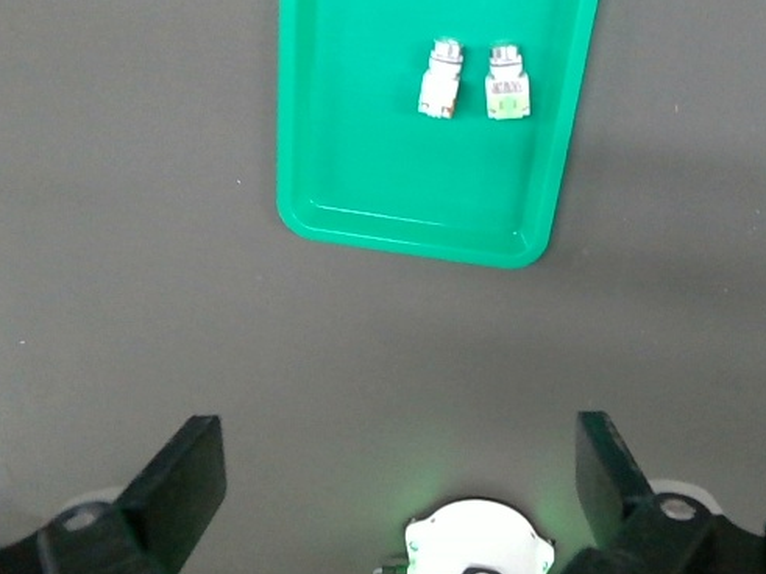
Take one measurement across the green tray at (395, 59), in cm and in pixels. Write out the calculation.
Actual size ≈ 26.3 cm
Opposite edges: (279, 45), (581, 82)
Apparent size = √((581 − 279)² + (82 − 45)²) = 304 px
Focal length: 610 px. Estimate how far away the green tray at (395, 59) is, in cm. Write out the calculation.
Depth = focal length × actual size / apparent size = 610 × 26.3 / 304 = 52.8 cm
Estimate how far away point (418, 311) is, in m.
0.651
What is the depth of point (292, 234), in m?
0.630
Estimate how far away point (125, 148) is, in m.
0.610
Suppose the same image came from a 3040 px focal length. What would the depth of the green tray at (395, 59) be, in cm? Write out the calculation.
Depth = focal length × actual size / apparent size = 3040 × 26.3 / 304 = 263.0 cm
